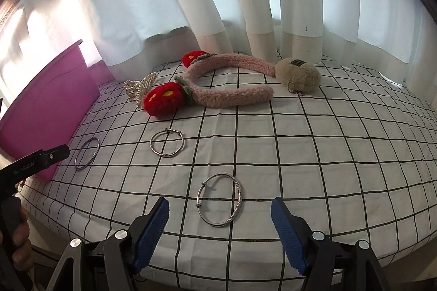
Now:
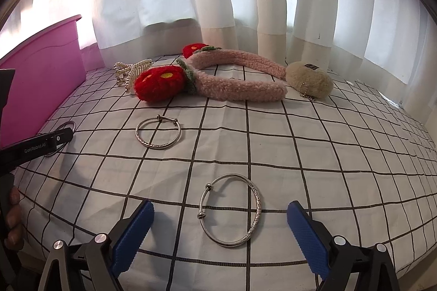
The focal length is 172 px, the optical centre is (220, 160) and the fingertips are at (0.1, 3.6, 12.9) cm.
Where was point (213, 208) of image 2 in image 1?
[207, 199]
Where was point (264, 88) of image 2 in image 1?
[250, 94]
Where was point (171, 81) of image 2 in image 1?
[172, 98]
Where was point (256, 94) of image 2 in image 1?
[244, 100]
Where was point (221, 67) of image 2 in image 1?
[218, 71]
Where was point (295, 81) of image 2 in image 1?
[283, 79]
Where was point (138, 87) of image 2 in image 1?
[146, 106]
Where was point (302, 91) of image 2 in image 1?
[290, 87]
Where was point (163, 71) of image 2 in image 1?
[165, 90]
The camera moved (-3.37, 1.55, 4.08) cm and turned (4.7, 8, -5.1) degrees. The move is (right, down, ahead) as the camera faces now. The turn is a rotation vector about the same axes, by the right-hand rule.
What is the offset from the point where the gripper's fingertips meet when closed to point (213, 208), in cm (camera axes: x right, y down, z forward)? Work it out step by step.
Match in image 1: (207, 199)
Lens distortion: small
Corrected for the turn = (207, 199) rotated by (-4.7, -8, 5.1) degrees = (178, 213)
Disparity in x = 178 - 213 = -35 px
Pixels from centre = 178 - 220 = -42 px
Depth = (focal length * move right - pixels from centre * move ahead) / disparity = (172 * (-3.37) - (-42) * 4.08) / (-35) = (-579.64 - (-171.36)) / (-35) = -408.28 / (-35) = 11.7 cm
Right of the camera = (x - centre x) * depth / focal length = (213 - 220) * 11.7 / 172 = -0.5 cm
Down from the camera = (y - centre y) * depth / focal length = (208 - 160) * 11.7 / 172 = 3.3 cm
From the fingertips = (right, down, depth) - fingertips = (-0.5, 3.3, 11.7) - (0.1, 3.6, 12.9) = (-0.6, -0.3, -1.2) cm
Between the fingers? yes
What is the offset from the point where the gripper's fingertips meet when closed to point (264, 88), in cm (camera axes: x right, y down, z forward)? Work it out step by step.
Match in image 1: (250, 94)
Lens distortion: small
Corrected for the turn = (250, 94) rotated by (-4.7, -8, 5.1) degrees = (230, 112)
Disparity in x = 230 - 264 = -34 px
Pixels from centre = 230 - 220 = 10 px
Depth = (focal length * move right - pixels from centre * move ahead) / disparity = (172 * (-3.37) - 10 * 4.08) / (-34) = (-579.64 - 40.8) / (-34) = -620.44 / (-34) = 18.2 cm
Right of the camera ≈ 5.2 cm
Down from the camera ≈ -8.4 cm
From the fingertips = (right, down, depth) - fingertips = (5.2, -8.4, 18.2) - (0.1, 3.6, 12.9) = (5.1, -12.0, 5.3) cm
Between the fingers? no
